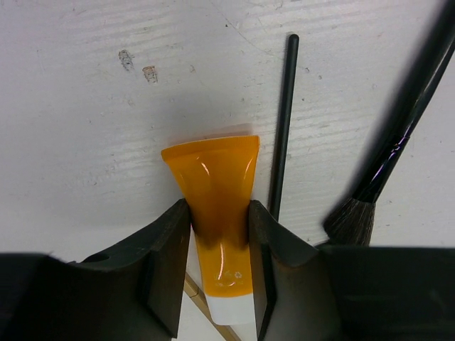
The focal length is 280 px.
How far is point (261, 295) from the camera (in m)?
0.085
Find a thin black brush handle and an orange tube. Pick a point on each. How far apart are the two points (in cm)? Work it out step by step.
Thin black brush handle: pixel (419, 87), depth ~ 12.3 cm
Orange tube: pixel (214, 170), depth ~ 12.7 cm
Offset across the image ~ 9.9 cm
Depth offset = 12.7 - 12.3 = 0.4 cm
Straight-line distance = sqrt(offset across the image**2 + depth offset**2) = sqrt(9.9**2 + 0.4**2) = 9.9 cm
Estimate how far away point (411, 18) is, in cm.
11.7
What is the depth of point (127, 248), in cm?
8.1
